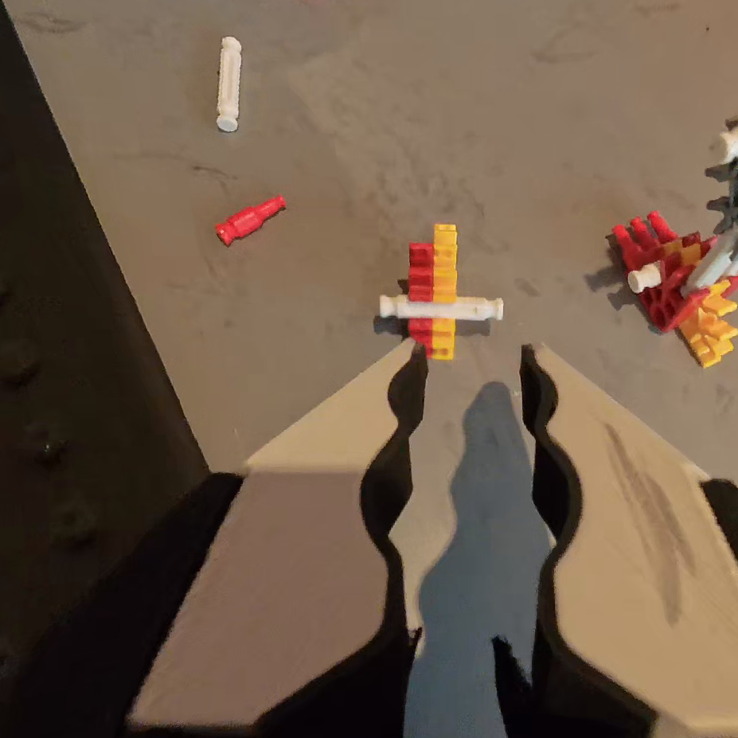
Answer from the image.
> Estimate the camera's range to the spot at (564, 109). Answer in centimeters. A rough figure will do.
22cm
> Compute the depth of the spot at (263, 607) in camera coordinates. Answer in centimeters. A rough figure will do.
8cm
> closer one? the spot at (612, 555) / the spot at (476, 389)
The spot at (612, 555)
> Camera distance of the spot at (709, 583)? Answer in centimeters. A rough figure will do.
7cm
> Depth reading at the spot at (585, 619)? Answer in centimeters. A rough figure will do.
7cm
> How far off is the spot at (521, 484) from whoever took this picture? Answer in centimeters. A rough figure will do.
17cm
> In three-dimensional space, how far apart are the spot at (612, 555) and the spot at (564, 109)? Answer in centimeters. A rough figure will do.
18cm
